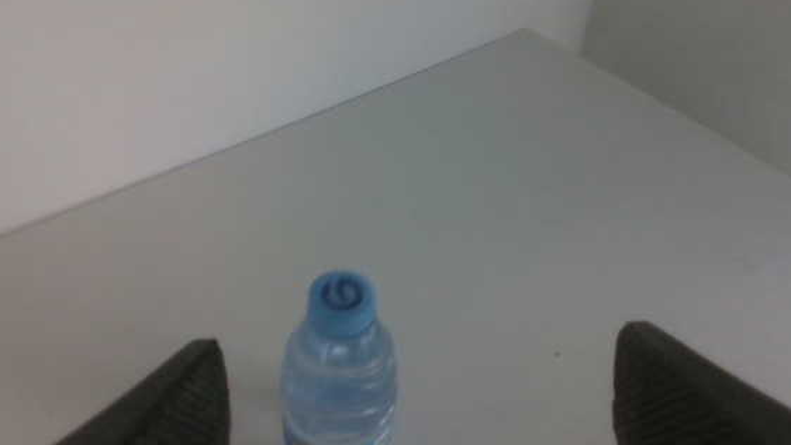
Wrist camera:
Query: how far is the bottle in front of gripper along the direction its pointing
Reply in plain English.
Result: 0.160 m ahead.
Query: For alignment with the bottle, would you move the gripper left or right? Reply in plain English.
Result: Going by the photo, left.
